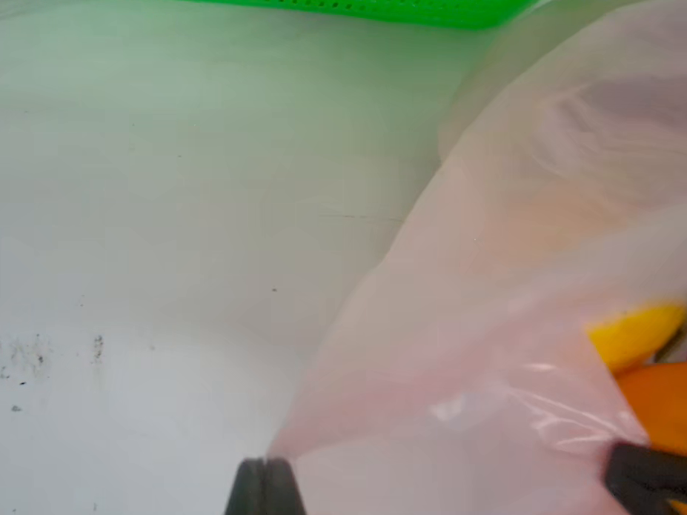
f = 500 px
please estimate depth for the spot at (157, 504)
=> Roughly 8.3 inches.
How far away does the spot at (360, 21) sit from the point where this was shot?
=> About 11.1 inches from the camera.
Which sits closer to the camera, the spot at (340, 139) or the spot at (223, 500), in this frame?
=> The spot at (223, 500) is nearer.
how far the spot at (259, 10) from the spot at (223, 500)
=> ~9.2 inches
